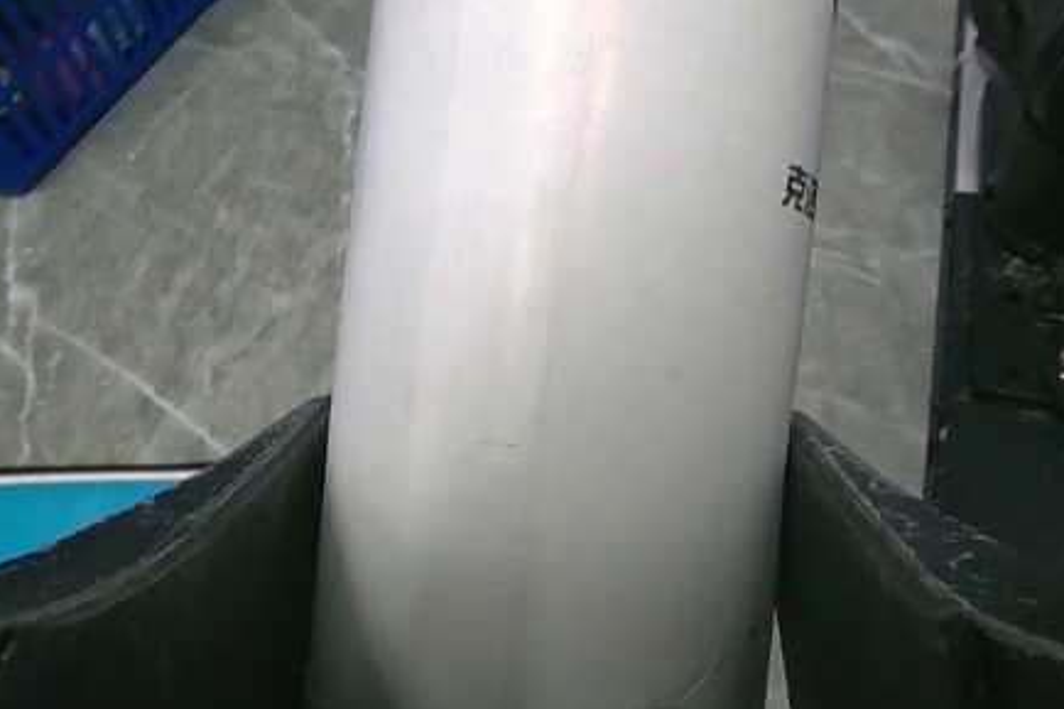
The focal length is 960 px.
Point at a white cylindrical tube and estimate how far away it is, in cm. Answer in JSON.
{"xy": [570, 332], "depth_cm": 10.2}
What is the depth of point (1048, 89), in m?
0.32
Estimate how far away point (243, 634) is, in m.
0.10
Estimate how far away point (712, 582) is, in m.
0.11
